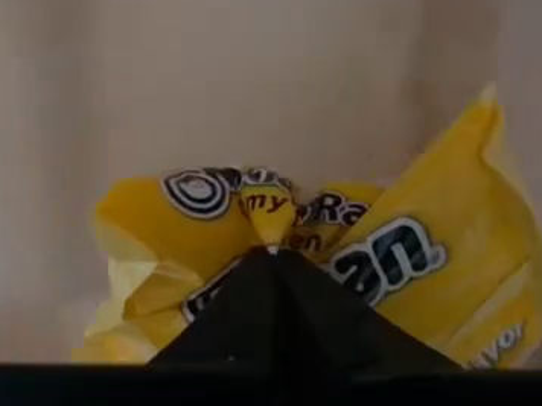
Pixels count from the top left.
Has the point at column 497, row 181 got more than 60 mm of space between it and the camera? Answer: Yes
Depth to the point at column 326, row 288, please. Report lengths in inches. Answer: Roughly 3.3 in from the viewpoint.
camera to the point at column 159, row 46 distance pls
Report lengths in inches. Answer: It's roughly 5.9 in from the lens.
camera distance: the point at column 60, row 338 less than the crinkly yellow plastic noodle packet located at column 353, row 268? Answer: No
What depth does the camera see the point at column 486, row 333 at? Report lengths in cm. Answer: The camera is 11.9 cm from the point at column 486, row 333.
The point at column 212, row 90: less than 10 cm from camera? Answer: No
